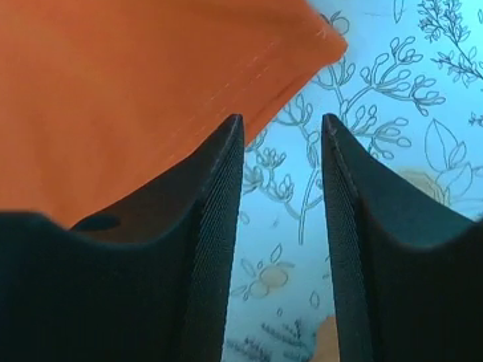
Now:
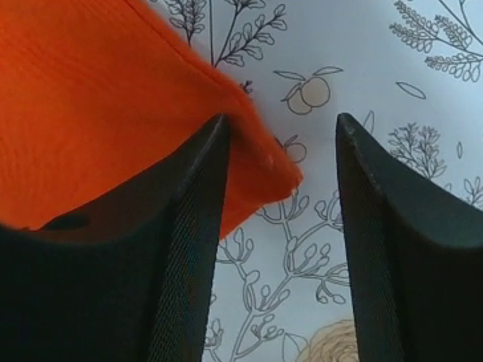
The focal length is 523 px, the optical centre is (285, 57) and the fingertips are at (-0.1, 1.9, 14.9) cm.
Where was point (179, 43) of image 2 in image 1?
out of view
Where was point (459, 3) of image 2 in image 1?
out of view
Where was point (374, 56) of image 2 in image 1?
out of view
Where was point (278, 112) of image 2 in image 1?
out of view
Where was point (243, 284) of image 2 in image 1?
[306, 143]
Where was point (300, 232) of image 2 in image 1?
[350, 96]
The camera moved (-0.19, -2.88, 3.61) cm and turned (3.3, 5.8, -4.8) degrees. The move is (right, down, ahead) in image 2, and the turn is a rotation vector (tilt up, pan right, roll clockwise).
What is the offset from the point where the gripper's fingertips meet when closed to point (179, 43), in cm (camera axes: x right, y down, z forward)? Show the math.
Match in image 1: out of view, so can't triangulate
Depth ≈ 14.5 cm
Right of the camera = (x − centre x) × depth ÷ focal length = (179 − 285) × 14.5 ÷ 523 = -2.9 cm
Down from the camera = (y − centre y) × depth ÷ focal length = (43 − 57) × 14.5 ÷ 523 = -0.4 cm
From the fingertips = (right, down, depth) − fingertips = (-2.9, -0.4, 14.5) − (-0.1, 1.9, 14.9) = (-2.8, -2.3, -0.4) cm
Between the fingers? no
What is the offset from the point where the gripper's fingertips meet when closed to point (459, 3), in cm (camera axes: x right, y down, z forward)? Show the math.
Match in image 1: out of view, so can't triangulate
Depth ≈ 15.2 cm
Right of the camera = (x − centre x) × depth ÷ focal length = (459 − 285) × 15.2 ÷ 523 = 5.1 cm
Down from the camera = (y − centre y) × depth ÷ focal length = (3 − 57) × 15.2 ÷ 523 = -1.6 cm
From the fingertips = (right, down, depth) − fingertips = (5.1, -1.6, 15.2) − (-0.1, 1.9, 14.9) = (5.2, -3.5, 0.3) cm
Between the fingers? no
